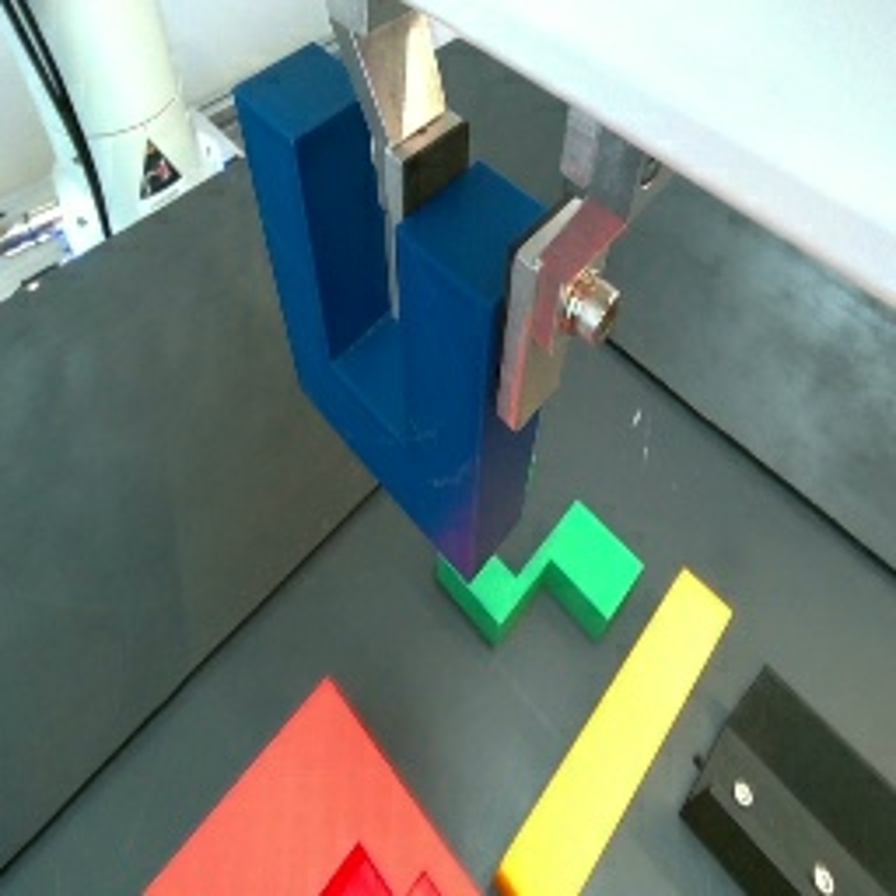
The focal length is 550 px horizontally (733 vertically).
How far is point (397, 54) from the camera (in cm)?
12.9
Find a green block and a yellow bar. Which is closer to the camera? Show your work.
Green block: pixel (582, 565), depth ~ 38.8 cm
Yellow bar: pixel (568, 831), depth ~ 30.3 cm
Compare the depths: 30.3 < 38.8
Closer to the camera: yellow bar
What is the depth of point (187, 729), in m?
0.361
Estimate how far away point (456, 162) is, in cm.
14.5
